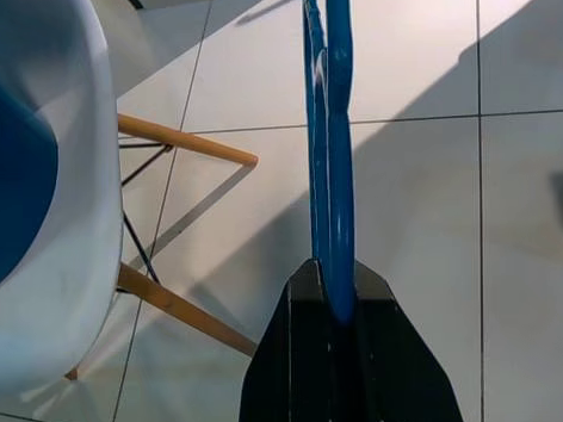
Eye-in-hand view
- What's the z-distance of the spot at pixel (437,403) from the camera? I need it in m. Roughly is fine. Answer in JSON.
- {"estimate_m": 0.07}
- From the spot at pixel (97,253), how far is the spot at pixel (271,354)? I need it in m. Roughly is fine. Answer in JSON.
- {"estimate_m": 0.39}
- does the spot at pixel (556,228) sit closer to the lens than the spot at pixel (341,182) does
Answer in JSON.
- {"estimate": false}
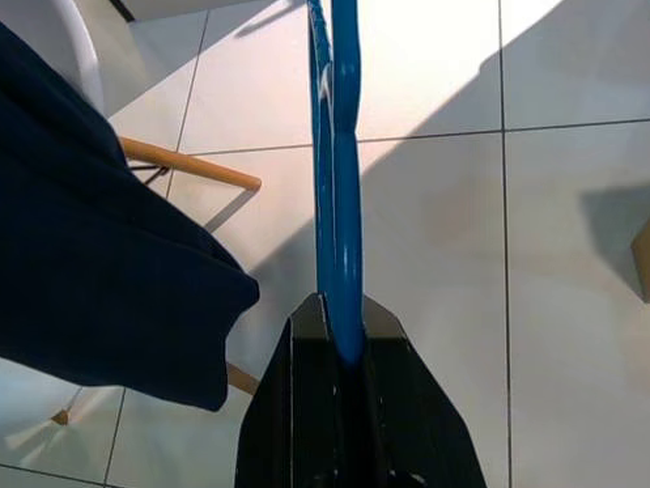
- What's the z-distance of the spot at pixel (555,110) from the camera? I need it in m. Roughly is fine. Answer in JSON.
- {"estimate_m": 0.83}
- From the spot at pixel (555,110), how far is the spot at pixel (508,373)? I need it in m. Roughly is fine. Answer in JSON.
- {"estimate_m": 0.40}
- does the spot at pixel (245,127) sit closer to the lens than the spot at pixel (594,419) does
Answer in JSON.
- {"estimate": false}
